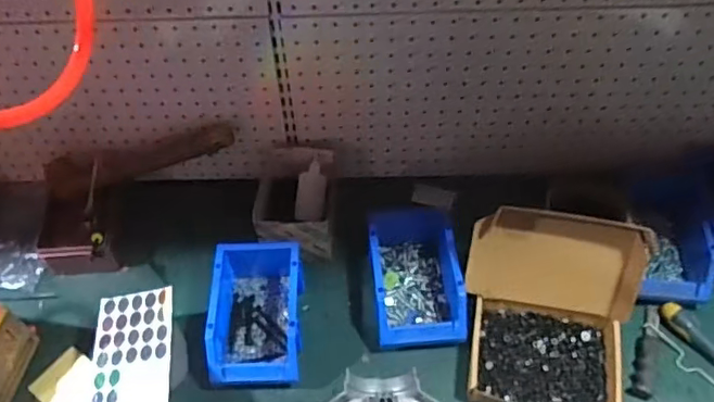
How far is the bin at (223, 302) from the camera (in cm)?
83.1
